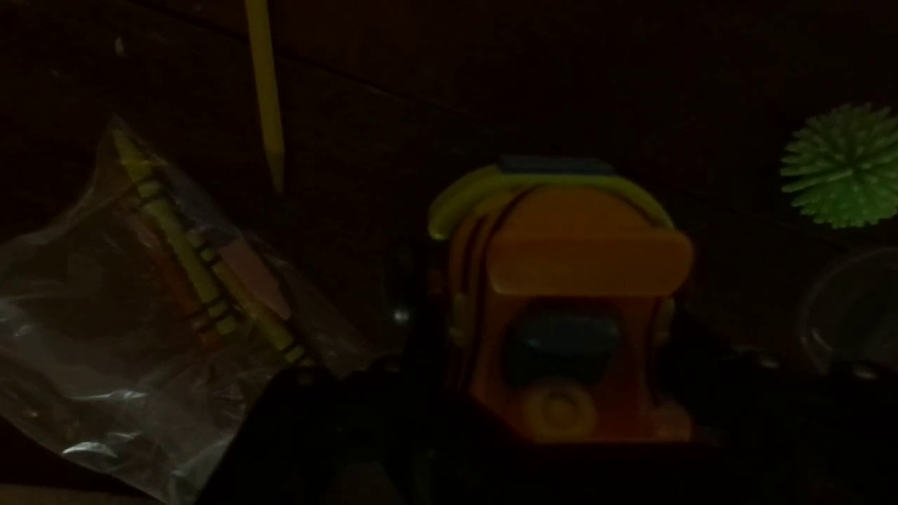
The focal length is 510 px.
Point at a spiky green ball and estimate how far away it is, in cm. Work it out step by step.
Location: (845, 168)
Opposite edges: (839, 107), (839, 228)
Span in the image = 228 - 107 = 121 px
Physical span: about 4.0 cm
Distance from the camera = focal length * physical span / span in the image = 510 * 4.0 / 121 = 16.9 cm
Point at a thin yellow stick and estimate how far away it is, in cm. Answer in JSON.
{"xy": [266, 84], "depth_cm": 18.2}
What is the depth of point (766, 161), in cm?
18.7
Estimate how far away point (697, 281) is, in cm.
20.1
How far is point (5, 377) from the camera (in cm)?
17.4
